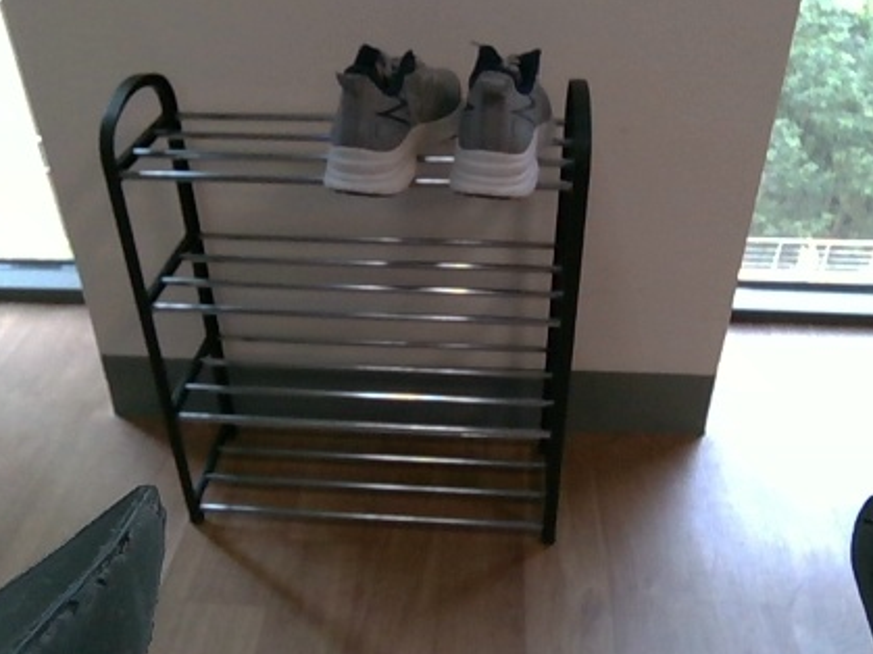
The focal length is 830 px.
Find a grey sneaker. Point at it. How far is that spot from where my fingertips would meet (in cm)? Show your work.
Where the fingertips would meet: pixel (507, 516), depth ≈ 10.0 cm
Grey sneaker: pixel (396, 113), depth ≈ 77.4 cm
Ahead = object depth − fingertip depth = 77.4 − 10.0 = 67.4 cm
Right of the fingertips ≈ -5.0 cm
Down from the fingertips ≈ -22.5 cm
Total distance = √(ahead² + right² + down²) = √(67.4² + (-5.0)² + (-22.5)²) = 71.2 cm
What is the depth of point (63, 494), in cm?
113.6
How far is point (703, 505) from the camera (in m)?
1.118
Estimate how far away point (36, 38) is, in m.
0.993
